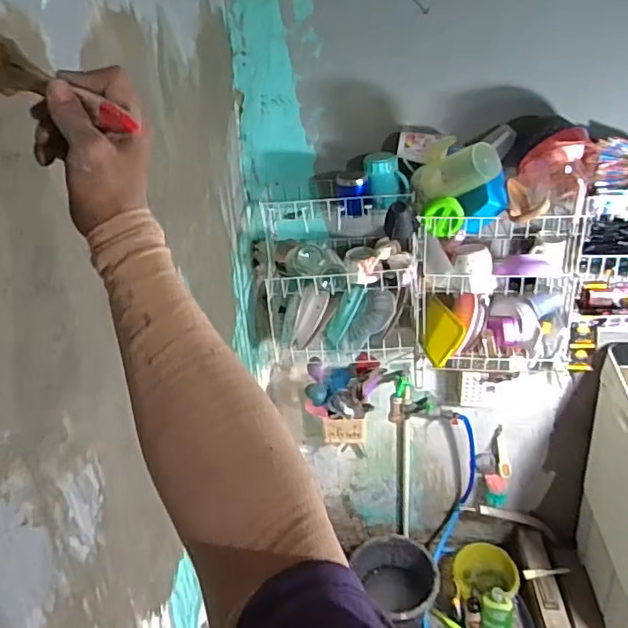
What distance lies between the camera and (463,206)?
137.4 cm

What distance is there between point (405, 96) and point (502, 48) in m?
0.339

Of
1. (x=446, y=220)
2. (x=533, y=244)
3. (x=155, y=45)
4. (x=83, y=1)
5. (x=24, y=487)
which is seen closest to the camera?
(x=24, y=487)

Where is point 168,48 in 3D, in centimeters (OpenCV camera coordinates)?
(-25.5, -46.8, 93.4)

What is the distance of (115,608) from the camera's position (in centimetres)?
81.4

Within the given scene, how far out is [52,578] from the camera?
25.50 inches

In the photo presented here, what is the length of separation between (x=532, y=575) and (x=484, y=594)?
0.586ft

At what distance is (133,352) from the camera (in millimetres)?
390

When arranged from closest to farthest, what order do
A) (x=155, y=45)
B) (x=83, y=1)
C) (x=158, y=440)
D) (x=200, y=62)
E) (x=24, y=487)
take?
(x=158, y=440) < (x=24, y=487) < (x=83, y=1) < (x=155, y=45) < (x=200, y=62)

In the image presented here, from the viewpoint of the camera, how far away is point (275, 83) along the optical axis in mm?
1425

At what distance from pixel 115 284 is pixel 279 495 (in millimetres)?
185

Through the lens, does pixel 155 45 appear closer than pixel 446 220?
Yes

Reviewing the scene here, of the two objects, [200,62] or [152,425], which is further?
[200,62]

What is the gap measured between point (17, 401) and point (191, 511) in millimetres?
300

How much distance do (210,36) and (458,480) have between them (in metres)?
1.726

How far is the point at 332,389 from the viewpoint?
5.951 feet

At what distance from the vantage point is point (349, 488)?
7.429 feet

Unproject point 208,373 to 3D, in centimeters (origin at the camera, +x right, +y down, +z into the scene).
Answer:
(-6.9, 3.7, 37.6)

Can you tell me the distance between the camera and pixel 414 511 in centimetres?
228.4

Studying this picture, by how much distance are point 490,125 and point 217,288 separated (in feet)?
2.644

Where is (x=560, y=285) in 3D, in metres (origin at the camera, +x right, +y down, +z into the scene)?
(0.664, -0.084, 1.502)

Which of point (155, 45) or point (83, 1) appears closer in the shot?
point (83, 1)

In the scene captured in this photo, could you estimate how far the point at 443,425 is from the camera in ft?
6.564
